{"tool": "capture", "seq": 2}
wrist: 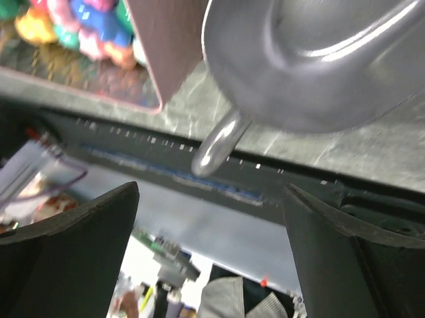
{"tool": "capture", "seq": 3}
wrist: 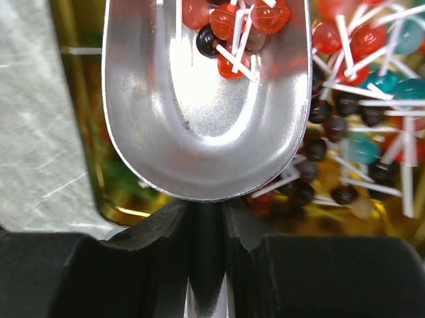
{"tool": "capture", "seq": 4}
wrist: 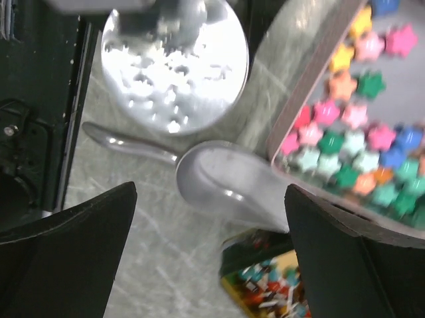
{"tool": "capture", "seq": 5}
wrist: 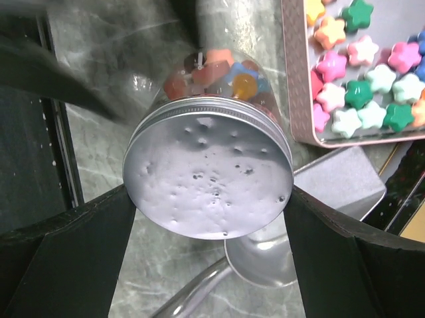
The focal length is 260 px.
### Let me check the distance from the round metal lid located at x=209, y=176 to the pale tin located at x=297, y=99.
11.8cm

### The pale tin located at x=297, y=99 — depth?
20.1cm

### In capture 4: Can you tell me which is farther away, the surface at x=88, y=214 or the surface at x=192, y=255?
the surface at x=192, y=255

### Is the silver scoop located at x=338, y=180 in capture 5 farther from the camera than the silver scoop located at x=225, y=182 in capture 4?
no

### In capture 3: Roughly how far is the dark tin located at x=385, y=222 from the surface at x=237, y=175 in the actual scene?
10.3cm

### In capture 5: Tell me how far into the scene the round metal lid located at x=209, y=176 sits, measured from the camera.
11.9cm

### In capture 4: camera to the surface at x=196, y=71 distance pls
14.9cm

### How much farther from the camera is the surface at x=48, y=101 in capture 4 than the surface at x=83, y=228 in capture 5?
18.1cm

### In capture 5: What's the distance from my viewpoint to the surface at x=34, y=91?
12.6cm

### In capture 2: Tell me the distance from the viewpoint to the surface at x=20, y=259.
6.4cm

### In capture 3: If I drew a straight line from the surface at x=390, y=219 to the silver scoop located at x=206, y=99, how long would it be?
12.5cm

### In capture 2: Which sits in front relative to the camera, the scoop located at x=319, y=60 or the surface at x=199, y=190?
the scoop located at x=319, y=60

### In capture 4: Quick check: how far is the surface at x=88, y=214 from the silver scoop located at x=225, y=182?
20.5cm

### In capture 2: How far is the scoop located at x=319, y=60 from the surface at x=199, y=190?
23.5cm

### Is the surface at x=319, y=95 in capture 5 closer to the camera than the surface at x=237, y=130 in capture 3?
no

